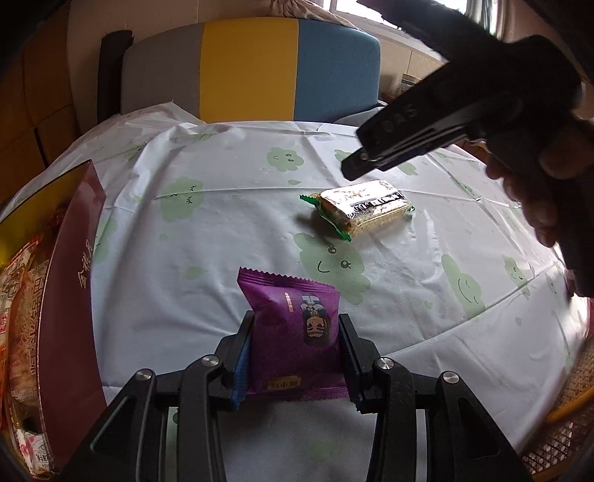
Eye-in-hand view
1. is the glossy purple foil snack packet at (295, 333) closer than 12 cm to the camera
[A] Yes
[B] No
A
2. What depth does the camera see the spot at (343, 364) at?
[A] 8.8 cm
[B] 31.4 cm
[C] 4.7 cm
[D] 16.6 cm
A
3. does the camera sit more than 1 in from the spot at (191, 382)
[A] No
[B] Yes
B
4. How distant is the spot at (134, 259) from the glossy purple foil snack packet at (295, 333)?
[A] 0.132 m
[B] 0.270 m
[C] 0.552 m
A
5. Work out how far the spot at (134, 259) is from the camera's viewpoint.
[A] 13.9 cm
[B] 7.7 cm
A
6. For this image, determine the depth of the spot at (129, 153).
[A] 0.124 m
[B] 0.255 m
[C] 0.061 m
B
